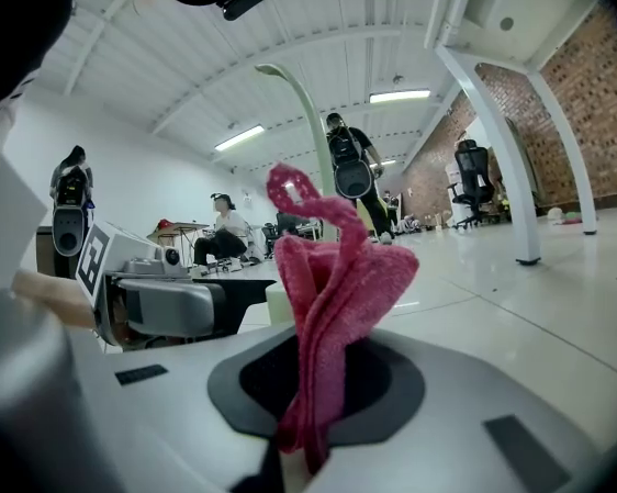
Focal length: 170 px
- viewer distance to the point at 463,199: 1.6 m.
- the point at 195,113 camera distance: 2.3 m.
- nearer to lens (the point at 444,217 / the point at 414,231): The point at 444,217.
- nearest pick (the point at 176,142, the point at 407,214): The point at 176,142.
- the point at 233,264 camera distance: 1.9 m.
